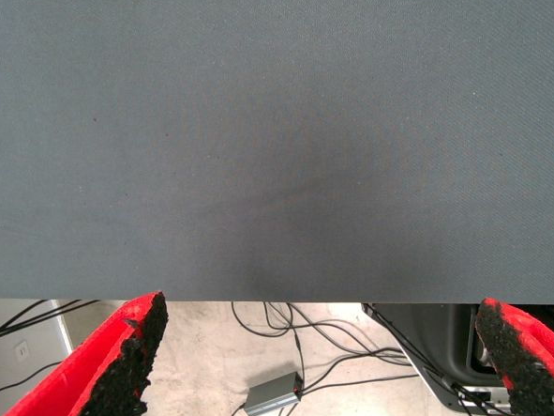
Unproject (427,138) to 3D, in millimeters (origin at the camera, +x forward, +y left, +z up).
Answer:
(175, -73, 33)

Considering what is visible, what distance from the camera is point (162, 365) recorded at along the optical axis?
5.535ft

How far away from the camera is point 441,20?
160 millimetres

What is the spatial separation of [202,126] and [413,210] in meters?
0.117

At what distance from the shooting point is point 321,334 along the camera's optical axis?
58.46 inches

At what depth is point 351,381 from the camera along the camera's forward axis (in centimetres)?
153.6

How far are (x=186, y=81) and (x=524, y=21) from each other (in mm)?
156

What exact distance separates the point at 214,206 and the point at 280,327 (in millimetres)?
1396

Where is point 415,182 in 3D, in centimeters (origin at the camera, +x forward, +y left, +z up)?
(18.2, -7.0, 1.3)

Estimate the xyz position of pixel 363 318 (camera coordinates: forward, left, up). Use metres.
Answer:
(1.427, -0.342, -0.439)

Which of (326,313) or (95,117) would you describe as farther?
(326,313)

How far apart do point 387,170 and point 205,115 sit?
9.6 cm

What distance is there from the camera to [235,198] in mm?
200

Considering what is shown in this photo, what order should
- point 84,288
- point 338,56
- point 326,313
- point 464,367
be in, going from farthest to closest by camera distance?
point 326,313, point 464,367, point 84,288, point 338,56

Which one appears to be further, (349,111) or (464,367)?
(464,367)

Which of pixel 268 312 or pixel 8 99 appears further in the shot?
pixel 268 312

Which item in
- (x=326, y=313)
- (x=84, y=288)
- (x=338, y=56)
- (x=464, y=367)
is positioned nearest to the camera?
(x=338, y=56)

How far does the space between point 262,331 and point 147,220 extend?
55.83 inches

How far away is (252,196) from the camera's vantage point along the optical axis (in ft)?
0.650

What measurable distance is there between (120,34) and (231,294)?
0.150 metres

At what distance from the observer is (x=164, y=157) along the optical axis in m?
0.200

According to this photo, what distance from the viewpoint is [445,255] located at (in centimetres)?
19.0

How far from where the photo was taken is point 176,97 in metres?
0.189
